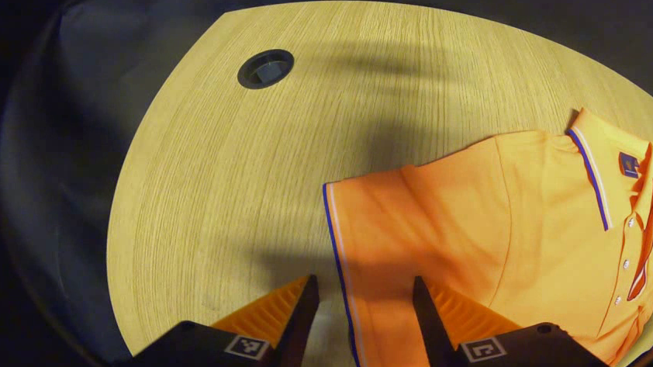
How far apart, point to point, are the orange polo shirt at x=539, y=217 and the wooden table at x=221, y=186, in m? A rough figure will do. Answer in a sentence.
The straight-line distance between the orange polo shirt at x=539, y=217 and the wooden table at x=221, y=186 is 0.26 m.

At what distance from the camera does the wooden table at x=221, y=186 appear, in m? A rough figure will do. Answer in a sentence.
In this image, the depth of the wooden table at x=221, y=186 is roughly 0.20 m.

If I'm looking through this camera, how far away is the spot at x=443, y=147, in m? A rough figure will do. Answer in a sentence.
The spot at x=443, y=147 sits 0.18 m from the camera.

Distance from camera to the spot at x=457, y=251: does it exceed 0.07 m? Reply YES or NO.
YES

